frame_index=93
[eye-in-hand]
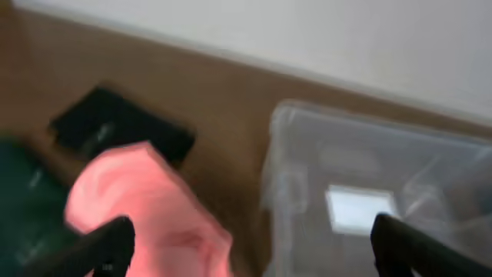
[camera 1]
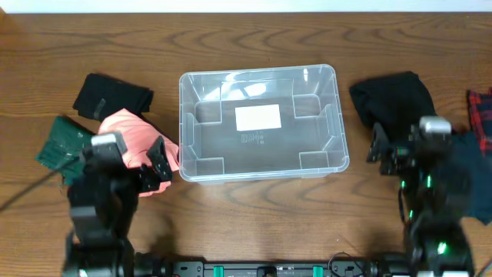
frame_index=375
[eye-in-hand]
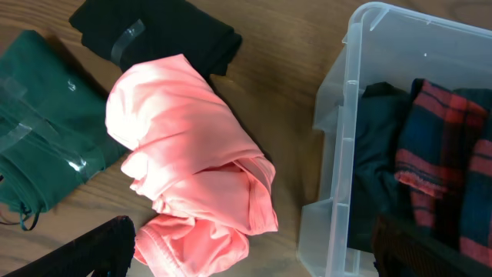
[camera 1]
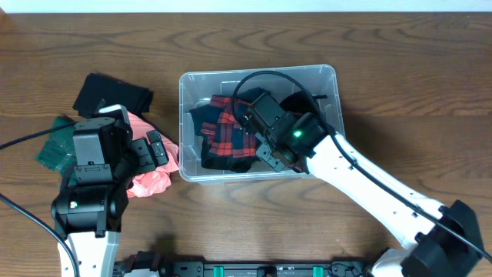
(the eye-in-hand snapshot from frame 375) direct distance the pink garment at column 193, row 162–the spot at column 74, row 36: 25 centimeters
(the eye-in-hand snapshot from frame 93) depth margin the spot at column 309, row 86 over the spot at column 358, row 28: 9 centimeters
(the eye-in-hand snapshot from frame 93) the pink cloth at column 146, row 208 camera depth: 29 centimeters
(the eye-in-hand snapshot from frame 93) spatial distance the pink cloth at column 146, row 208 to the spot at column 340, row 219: 29 centimeters
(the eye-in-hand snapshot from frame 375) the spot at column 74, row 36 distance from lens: 33 centimeters
